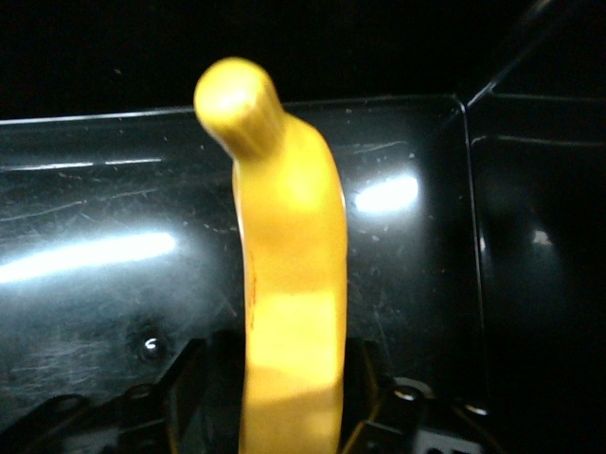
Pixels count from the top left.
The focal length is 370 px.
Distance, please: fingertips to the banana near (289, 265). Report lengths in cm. approx. 7.2 centimeters
